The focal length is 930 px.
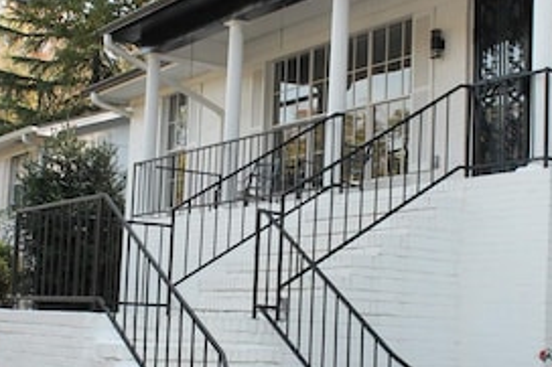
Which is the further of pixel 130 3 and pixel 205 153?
pixel 130 3

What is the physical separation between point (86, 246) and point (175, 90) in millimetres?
6889

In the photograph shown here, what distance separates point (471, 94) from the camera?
9048 mm

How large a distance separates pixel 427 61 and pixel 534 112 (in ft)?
9.04

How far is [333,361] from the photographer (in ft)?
23.7

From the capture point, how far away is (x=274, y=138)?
41.2ft

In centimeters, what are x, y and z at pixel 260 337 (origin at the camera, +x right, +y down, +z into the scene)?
(-13, 126, 758)

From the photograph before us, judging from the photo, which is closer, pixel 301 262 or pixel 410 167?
pixel 301 262

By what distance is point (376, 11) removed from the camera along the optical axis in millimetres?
11122

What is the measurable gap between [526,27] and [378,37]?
2240 millimetres

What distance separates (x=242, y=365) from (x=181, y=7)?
6.24 metres

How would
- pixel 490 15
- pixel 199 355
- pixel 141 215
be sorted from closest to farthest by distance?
pixel 199 355
pixel 490 15
pixel 141 215

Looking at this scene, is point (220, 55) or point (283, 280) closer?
point (283, 280)

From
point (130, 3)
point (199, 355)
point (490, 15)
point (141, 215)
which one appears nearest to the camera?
point (199, 355)

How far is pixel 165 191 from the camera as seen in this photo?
13.9 m

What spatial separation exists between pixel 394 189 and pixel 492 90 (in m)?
1.33

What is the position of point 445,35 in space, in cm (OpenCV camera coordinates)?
(182, -159, 1022)

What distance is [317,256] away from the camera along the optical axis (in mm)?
8432

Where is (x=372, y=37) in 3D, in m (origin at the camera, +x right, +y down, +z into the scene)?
(1.15, -1.74, 11.31)

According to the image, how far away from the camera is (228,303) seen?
27.9 ft

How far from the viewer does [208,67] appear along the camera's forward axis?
1426 centimetres

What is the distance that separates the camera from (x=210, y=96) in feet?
47.7

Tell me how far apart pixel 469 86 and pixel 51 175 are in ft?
25.6
